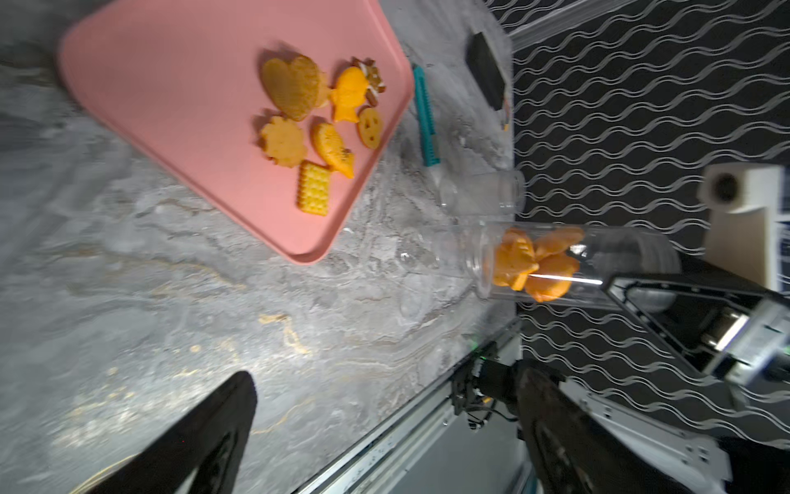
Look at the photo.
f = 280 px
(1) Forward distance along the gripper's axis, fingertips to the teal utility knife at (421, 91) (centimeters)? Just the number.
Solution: 39.9
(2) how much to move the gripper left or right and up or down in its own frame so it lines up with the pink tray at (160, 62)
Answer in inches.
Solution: 6.4 left, 4.0 up
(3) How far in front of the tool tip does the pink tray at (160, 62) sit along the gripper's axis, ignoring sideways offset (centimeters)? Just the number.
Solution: 16.4
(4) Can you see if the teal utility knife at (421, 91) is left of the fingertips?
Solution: no
